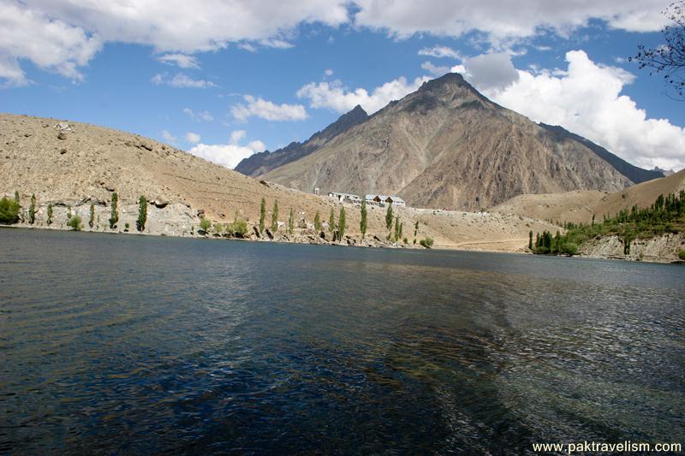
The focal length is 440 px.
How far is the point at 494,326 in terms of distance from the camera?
2892 centimetres

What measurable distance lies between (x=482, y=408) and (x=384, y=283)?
35548 mm

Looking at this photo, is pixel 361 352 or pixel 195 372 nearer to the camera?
pixel 195 372

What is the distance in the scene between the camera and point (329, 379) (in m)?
17.1

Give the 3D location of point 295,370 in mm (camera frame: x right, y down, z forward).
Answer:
(-1916, 5834, 17953)

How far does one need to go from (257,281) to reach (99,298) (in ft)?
56.6

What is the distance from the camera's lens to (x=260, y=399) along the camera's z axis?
14750 millimetres

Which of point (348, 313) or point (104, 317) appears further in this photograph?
point (348, 313)

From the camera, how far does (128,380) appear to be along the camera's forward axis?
51.2 feet

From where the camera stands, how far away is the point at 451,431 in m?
13.0

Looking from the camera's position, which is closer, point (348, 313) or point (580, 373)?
point (580, 373)

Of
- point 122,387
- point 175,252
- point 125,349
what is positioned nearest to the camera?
point 122,387

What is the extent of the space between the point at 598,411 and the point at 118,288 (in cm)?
3202

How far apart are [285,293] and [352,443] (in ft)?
85.1

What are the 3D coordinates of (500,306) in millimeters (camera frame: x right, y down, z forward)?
(13567, 6765, 37562)

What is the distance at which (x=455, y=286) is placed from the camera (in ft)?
170

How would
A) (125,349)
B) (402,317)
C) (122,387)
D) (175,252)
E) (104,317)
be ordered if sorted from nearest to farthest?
(122,387)
(125,349)
(104,317)
(402,317)
(175,252)

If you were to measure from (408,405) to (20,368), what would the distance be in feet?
45.8

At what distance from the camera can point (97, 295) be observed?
3006 cm

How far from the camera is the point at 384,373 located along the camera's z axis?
59.3ft

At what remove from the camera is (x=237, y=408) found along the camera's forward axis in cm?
1395

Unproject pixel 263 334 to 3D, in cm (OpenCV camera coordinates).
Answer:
(-422, 566, 2331)

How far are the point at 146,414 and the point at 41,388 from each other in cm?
420
